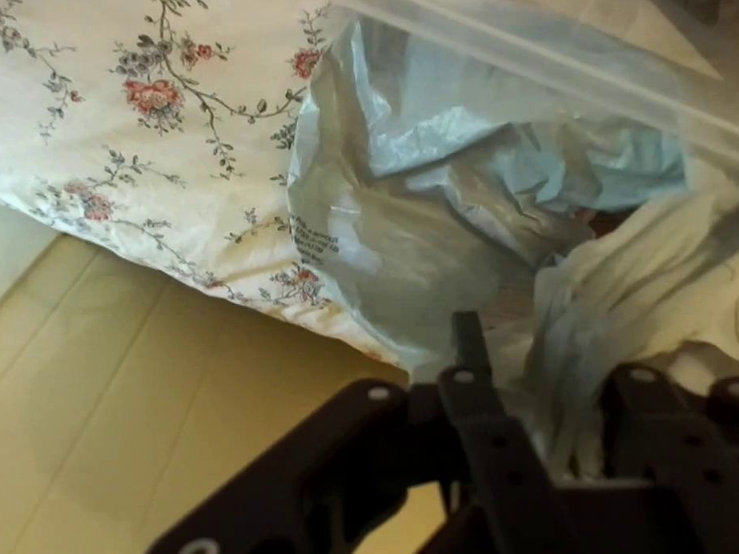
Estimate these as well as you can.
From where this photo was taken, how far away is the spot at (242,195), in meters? ~0.475 m
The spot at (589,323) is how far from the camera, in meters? ~0.138 m
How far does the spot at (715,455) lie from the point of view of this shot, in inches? ~3.6 in
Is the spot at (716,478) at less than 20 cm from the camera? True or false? true
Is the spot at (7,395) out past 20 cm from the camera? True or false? true
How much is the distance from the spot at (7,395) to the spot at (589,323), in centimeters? ~48.2 cm
